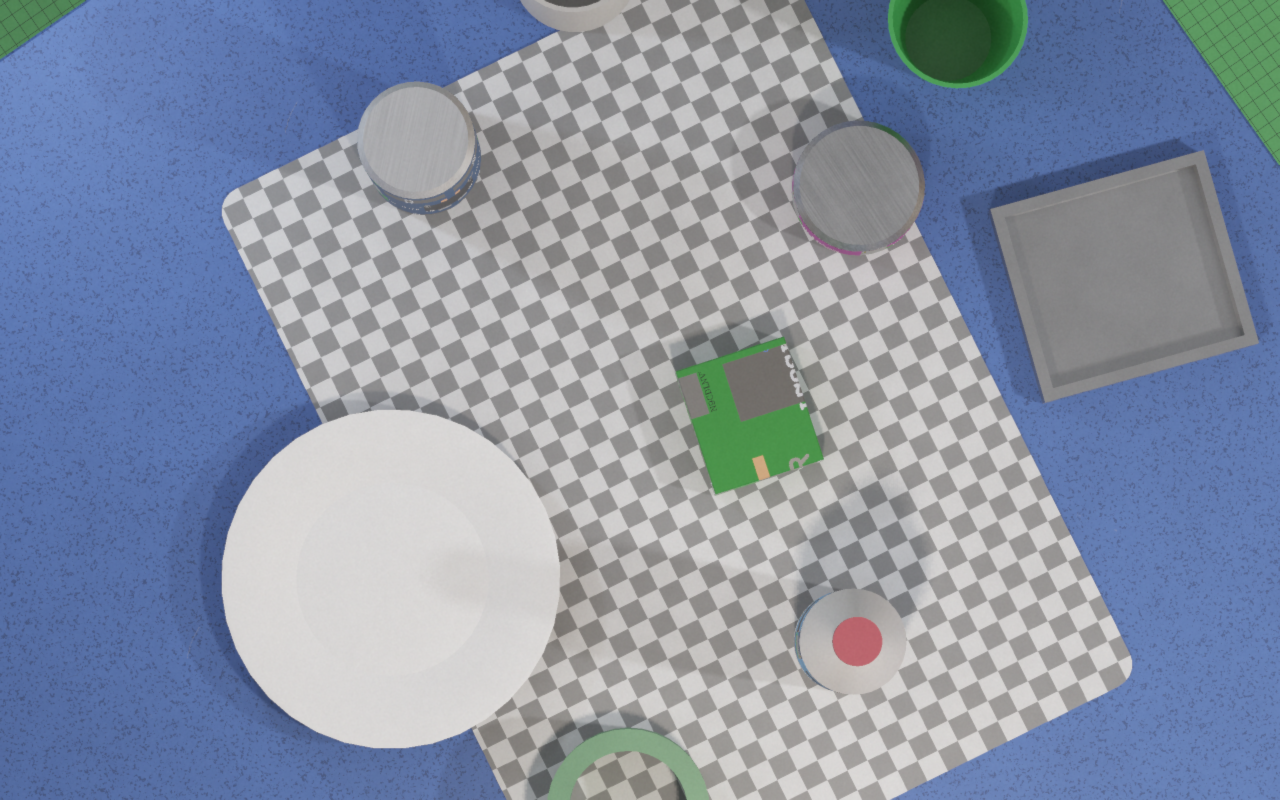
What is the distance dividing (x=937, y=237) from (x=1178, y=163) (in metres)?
0.16

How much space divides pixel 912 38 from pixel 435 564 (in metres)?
0.46

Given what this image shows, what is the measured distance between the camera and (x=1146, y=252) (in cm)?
276.6

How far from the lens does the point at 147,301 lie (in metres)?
2.77

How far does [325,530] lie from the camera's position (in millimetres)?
2754

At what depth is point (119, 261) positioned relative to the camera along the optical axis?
9.088ft

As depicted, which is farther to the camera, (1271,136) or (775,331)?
(1271,136)

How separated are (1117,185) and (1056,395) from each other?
0.14 metres

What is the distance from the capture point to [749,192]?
2.77 meters

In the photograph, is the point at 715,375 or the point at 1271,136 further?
the point at 1271,136

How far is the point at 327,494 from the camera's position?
2.75 metres

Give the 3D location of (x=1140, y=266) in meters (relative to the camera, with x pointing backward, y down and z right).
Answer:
(-2.766, -0.087, 0.326)

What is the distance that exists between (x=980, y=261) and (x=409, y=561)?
419mm

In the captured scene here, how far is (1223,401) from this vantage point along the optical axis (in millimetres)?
2764

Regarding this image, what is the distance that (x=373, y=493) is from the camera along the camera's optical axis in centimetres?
275.6

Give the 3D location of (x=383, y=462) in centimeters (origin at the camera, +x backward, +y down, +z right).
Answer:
(-275.2, 4.0, -16.6)
